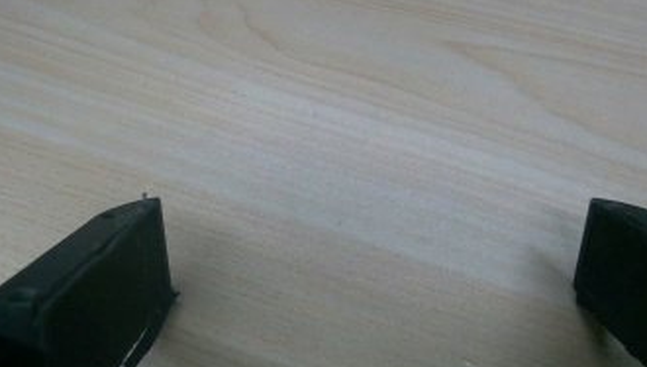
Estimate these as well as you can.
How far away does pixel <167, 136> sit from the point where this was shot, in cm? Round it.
approximately 12 centimetres
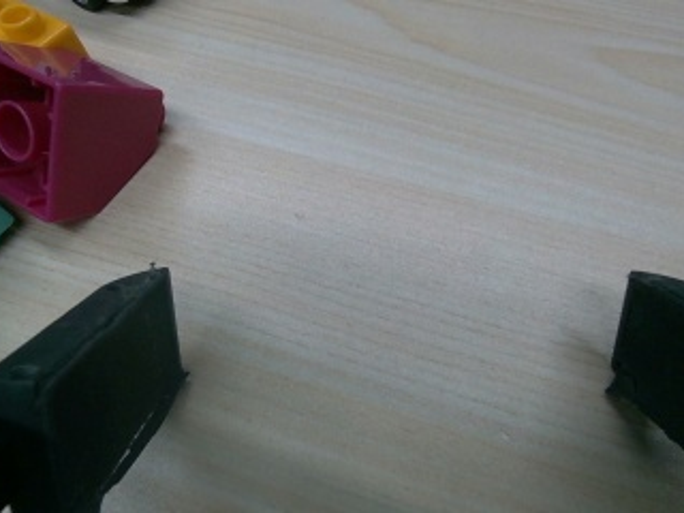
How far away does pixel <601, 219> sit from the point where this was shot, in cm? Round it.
approximately 11 centimetres
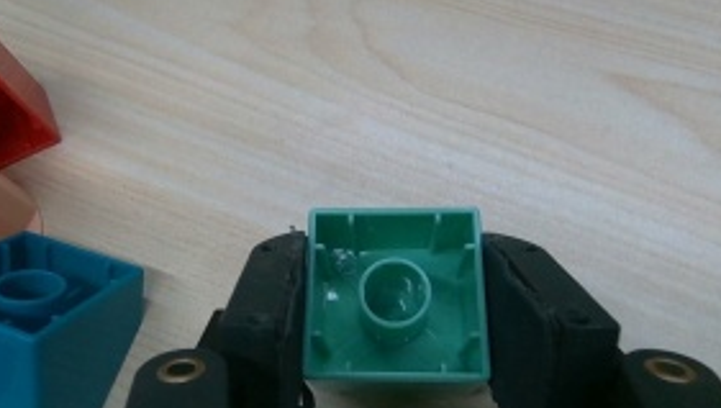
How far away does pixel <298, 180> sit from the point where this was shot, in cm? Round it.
approximately 13 centimetres
